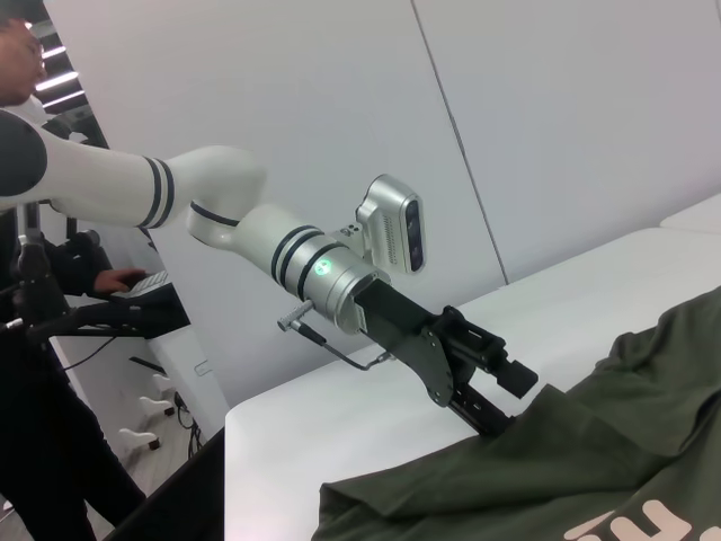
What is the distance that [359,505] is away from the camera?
18.98 inches

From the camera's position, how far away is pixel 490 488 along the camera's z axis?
44.6 cm

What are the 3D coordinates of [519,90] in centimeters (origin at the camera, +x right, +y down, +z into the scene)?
(19.9, -23.7, 89.5)

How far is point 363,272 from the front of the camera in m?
0.539

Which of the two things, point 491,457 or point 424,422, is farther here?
point 424,422

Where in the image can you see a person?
(47, 434)

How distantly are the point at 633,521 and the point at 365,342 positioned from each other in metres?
0.557

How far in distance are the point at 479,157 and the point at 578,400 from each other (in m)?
0.481

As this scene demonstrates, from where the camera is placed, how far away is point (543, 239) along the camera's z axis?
0.935m

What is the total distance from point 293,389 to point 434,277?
24.1 cm

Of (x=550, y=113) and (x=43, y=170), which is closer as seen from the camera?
(x=43, y=170)

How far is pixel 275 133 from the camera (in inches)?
33.75

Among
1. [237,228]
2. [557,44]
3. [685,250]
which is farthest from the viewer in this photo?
[557,44]

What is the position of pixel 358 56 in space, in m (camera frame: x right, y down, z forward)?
(-0.011, -0.270, 0.857)

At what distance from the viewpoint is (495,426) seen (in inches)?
19.69

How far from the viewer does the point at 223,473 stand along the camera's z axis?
2.580ft

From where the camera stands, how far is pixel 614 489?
405 mm

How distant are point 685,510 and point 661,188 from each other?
673mm
